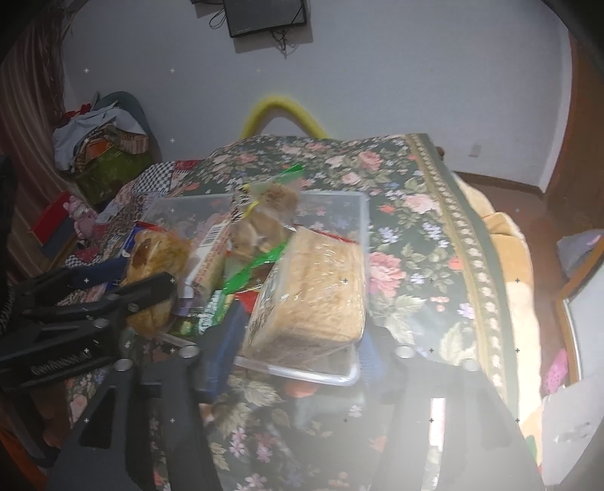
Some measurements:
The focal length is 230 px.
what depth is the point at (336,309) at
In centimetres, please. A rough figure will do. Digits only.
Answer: 9
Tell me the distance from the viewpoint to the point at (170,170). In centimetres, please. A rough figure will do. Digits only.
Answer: 78
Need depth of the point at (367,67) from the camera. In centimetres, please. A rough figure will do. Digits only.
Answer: 89
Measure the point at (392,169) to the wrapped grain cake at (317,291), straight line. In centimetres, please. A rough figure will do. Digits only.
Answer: 37
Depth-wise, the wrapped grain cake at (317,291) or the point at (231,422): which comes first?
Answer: wrapped grain cake at (317,291)
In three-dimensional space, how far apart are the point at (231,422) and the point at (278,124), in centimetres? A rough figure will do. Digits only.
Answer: 138
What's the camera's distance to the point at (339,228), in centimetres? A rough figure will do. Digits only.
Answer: 24
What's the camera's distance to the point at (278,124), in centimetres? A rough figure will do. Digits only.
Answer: 122
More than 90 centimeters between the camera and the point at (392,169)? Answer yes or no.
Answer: No
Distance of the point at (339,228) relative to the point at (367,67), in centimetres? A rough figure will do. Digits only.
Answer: 118
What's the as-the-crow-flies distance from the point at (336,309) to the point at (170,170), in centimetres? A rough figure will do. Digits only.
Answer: 92
